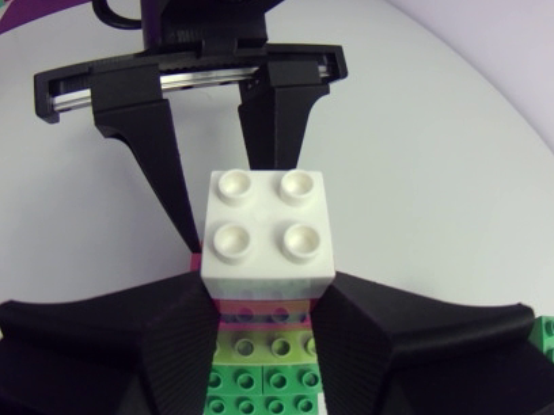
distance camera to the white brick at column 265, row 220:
9 centimetres
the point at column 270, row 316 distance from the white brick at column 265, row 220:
4 centimetres
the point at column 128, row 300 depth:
6 centimetres
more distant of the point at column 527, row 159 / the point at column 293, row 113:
the point at column 527, row 159
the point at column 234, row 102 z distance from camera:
30 centimetres
